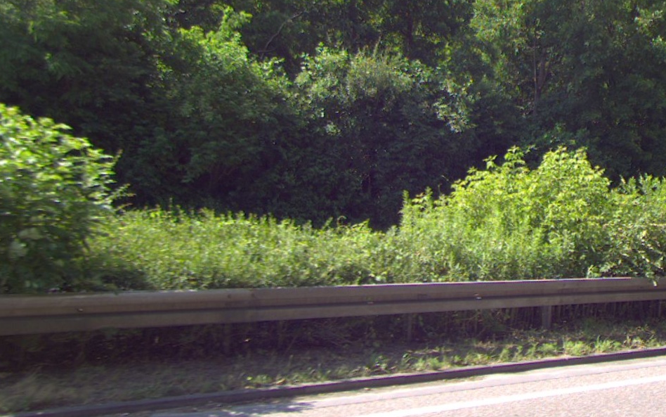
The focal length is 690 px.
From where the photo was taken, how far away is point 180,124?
23164 mm

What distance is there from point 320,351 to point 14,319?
2.62 metres

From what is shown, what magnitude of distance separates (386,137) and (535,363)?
20.2 metres

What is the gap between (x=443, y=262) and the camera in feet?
27.2

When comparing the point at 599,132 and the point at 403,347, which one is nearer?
the point at 403,347

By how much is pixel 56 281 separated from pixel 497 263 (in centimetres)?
491

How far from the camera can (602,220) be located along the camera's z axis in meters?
9.10

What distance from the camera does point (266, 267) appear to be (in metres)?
6.83

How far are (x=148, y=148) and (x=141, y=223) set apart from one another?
15029mm

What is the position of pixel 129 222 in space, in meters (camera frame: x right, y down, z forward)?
(-2.20, 0.16, 8.01)

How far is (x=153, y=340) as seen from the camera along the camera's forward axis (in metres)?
6.91

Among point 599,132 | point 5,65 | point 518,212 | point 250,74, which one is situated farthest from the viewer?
point 599,132

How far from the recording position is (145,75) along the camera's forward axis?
25.6m

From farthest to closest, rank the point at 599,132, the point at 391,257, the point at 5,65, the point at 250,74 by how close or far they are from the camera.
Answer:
the point at 599,132, the point at 250,74, the point at 5,65, the point at 391,257

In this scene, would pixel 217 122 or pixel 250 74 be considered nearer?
pixel 217 122

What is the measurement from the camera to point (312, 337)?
706 cm

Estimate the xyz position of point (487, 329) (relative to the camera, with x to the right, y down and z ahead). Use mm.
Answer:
(1826, 1368, 7960)

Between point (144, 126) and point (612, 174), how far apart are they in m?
20.7

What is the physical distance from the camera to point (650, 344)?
783cm

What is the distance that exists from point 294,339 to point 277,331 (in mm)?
238

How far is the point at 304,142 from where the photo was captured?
25.2m

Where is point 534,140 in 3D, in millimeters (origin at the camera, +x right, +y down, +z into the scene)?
(8685, -2836, 29025)

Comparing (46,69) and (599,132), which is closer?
(46,69)
